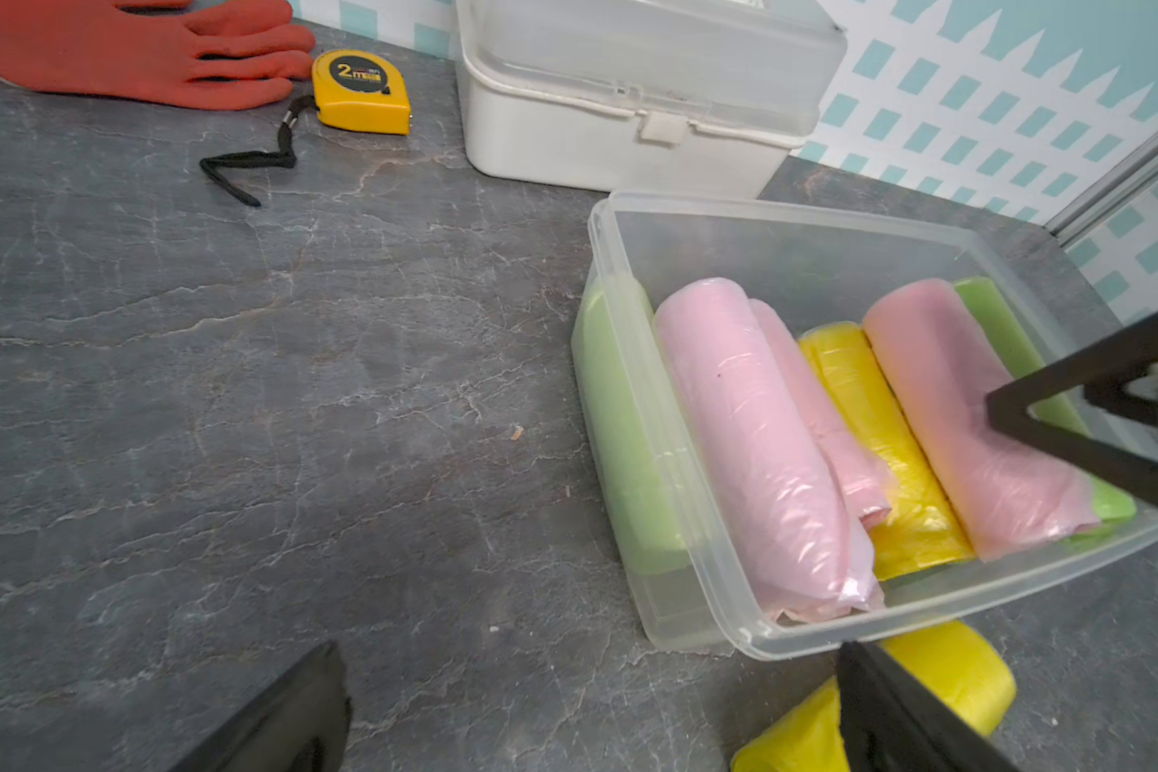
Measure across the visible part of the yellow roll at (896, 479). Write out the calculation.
Actual size: about 13.5 cm
Opposite edges: (845, 322), (926, 568)
Apparent size = sqrt((926 - 845)^2 + (568 - 322)^2) = 259 px
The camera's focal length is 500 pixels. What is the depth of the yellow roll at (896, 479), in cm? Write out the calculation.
Depth = focal length * actual size / apparent size = 500 * 13.5 / 259 = 26.1 cm
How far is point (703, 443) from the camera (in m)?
0.207
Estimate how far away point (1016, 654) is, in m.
0.290
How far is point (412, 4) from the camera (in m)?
0.427
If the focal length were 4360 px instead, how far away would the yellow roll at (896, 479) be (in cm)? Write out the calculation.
Depth = focal length * actual size / apparent size = 4360 * 13.5 / 259 = 227.3 cm
